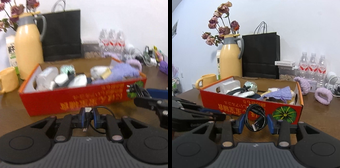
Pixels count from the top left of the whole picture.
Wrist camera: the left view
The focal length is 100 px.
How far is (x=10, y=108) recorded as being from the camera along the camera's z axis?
0.227 m

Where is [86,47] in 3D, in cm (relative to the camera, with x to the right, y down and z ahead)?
(1.0, -19.9, 50.4)

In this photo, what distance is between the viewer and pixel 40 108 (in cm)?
19.8

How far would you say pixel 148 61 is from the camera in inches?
24.66

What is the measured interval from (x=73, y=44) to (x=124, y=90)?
392 millimetres

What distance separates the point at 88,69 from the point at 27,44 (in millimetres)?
297

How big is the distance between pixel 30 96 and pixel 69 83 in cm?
10.6

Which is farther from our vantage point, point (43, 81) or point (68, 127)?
point (43, 81)

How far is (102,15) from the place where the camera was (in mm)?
528

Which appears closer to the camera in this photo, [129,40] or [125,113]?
[125,113]

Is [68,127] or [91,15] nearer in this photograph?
[68,127]

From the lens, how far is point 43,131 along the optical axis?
6.4 cm

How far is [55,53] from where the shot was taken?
0.513 m

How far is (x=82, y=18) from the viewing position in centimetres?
52.6

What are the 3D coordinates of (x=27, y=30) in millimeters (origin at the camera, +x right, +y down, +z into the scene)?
(-247, -232, 315)

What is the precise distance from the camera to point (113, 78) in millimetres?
230

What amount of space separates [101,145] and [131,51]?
70.4cm
